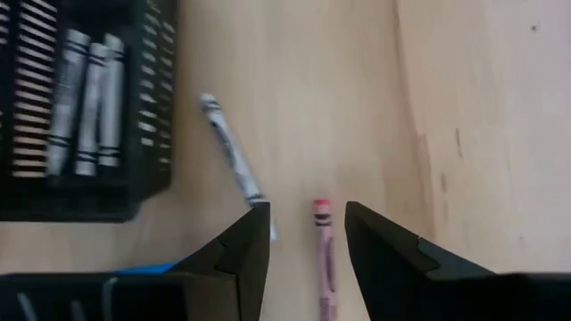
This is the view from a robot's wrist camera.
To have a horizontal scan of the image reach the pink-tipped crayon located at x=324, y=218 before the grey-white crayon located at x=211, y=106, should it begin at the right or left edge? Right
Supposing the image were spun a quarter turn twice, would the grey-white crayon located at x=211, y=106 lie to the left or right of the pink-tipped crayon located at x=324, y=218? Right
